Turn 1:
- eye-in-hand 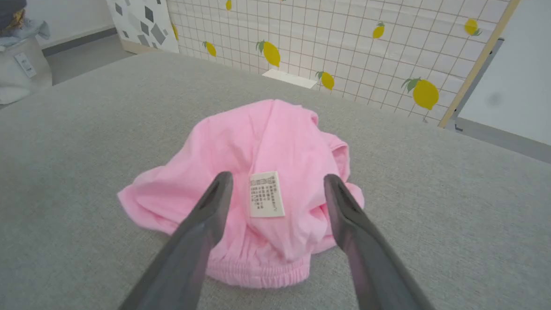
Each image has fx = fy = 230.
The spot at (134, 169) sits 25.0 cm from the camera.
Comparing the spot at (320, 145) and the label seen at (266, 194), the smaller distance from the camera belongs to the label seen at (266, 194).
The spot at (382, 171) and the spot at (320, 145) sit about 13.5 cm from each other.
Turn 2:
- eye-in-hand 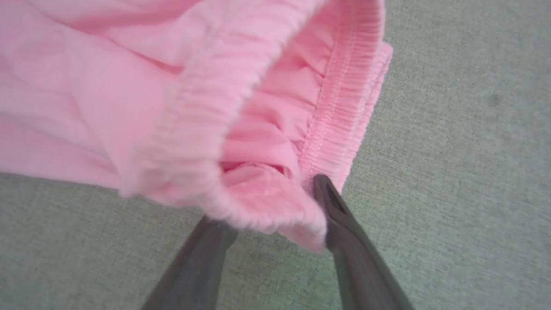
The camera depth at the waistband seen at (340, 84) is 11.0 cm.
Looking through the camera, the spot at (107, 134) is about 10.1 cm away.
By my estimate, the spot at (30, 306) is 10.0 cm from the camera.
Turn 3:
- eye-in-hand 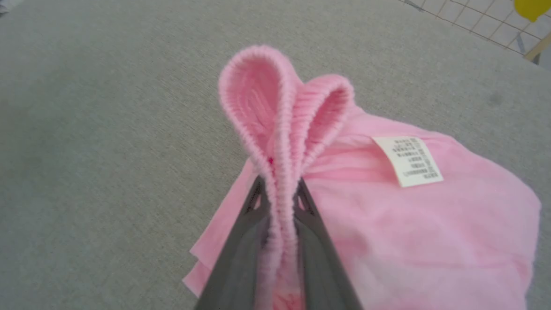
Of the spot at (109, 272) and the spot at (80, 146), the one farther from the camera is the spot at (80, 146).
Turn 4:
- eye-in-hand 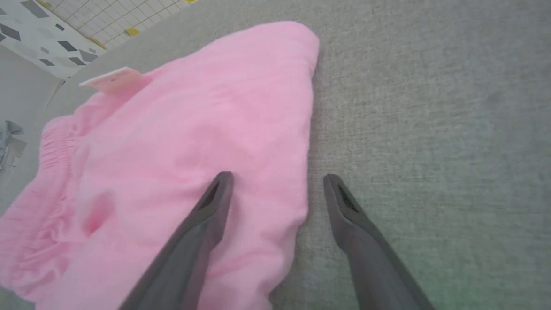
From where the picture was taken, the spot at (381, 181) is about 9.6 cm away.
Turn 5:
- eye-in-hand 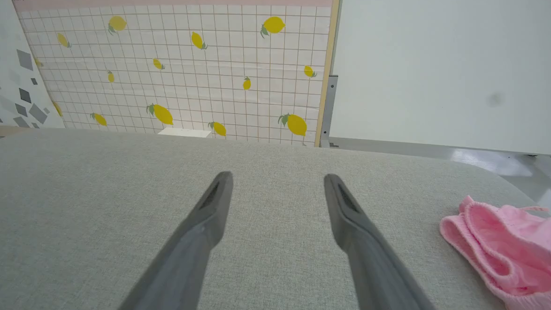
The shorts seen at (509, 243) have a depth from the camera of 21.9 cm.
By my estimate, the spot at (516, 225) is 23.9 cm from the camera.
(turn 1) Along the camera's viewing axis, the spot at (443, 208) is 22.9 cm out.
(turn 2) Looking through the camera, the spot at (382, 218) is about 11.0 cm away.
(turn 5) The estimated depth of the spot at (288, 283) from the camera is 20.9 cm.
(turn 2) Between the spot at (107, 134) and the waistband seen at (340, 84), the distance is 10.8 cm.
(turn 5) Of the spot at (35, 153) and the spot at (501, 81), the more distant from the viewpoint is the spot at (501, 81).
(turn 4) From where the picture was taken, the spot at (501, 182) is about 7.8 cm away.
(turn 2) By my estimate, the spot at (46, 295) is 10.1 cm from the camera.
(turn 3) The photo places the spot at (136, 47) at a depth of 22.3 cm.
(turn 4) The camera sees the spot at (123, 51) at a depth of 32.9 cm.
